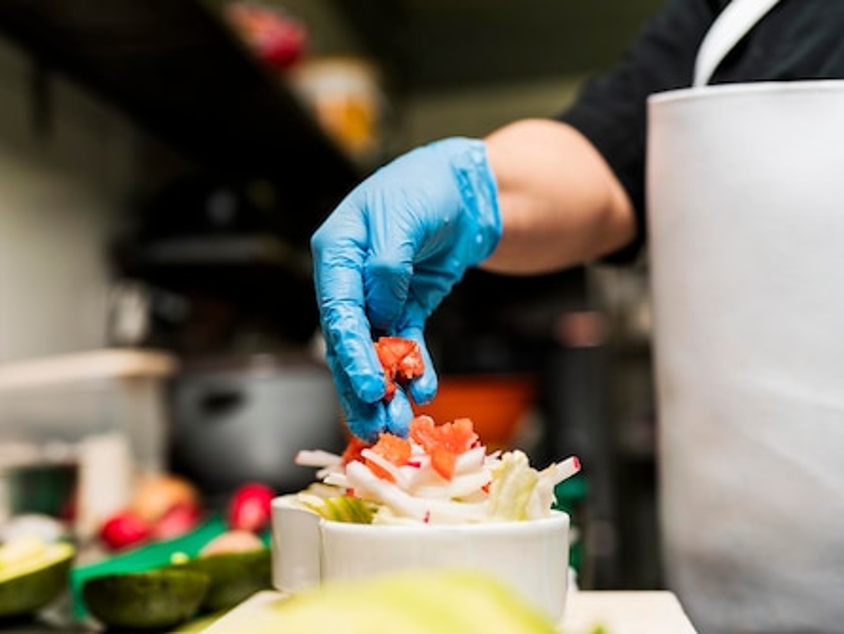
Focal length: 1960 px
* **the white ceramic bowl located at x=458, y=549 estimated length:** 0.12 m
* **the blue latex glove located at x=398, y=267 aperture needed:** 0.09 m
* **the plastic container located at x=70, y=405 depth (from camera):** 1.87 m
* **the blue latex glove located at x=398, y=267 depth from viewpoint:** 1.15 m
